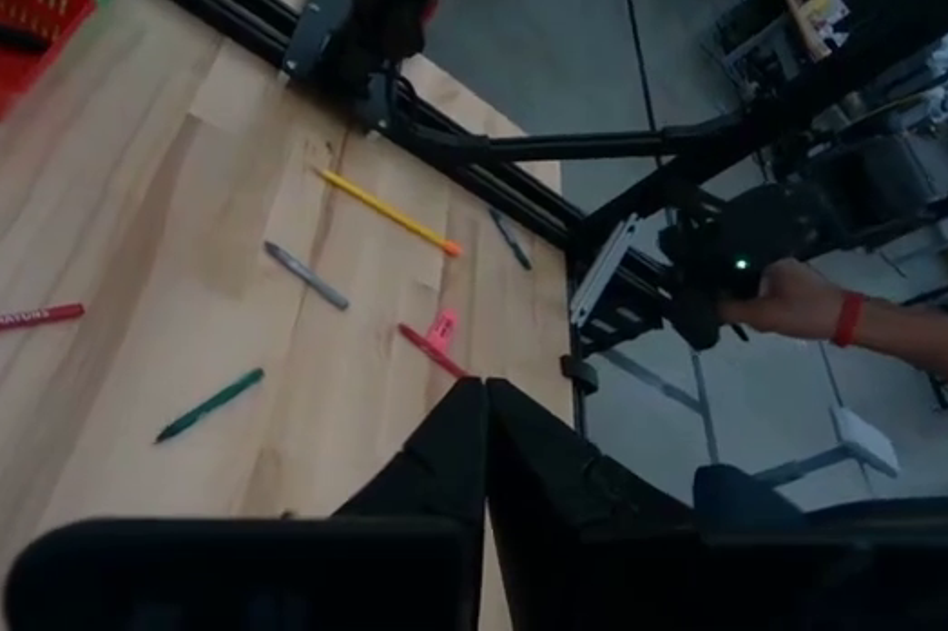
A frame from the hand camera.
[request] To tap the grey crayon at 296,267 on the edge nearest to the gripper, which edge should the gripper aim for, left or right as seen by the camera?
(a) right
(b) left
[reply] a
[request] To back off from the grey crayon at 296,267, should the gripper head left or right in the camera's view?
(a) right
(b) left
[reply] a
